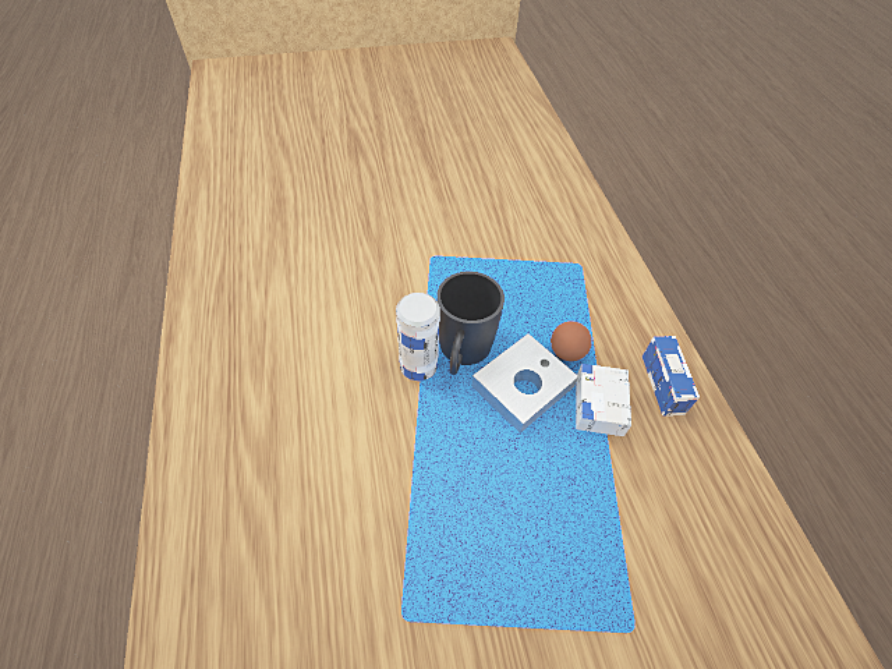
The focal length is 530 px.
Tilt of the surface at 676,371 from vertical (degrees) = 89 deg
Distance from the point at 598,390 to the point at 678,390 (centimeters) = 10 centimetres
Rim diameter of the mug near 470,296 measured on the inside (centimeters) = 8 centimetres
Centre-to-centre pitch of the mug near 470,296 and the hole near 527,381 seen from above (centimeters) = 11 centimetres
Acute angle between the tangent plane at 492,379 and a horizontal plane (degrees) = 1 deg
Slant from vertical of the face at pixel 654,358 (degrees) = 2 deg
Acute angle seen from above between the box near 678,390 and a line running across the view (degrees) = 86 deg
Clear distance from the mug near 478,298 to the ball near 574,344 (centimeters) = 8 centimetres
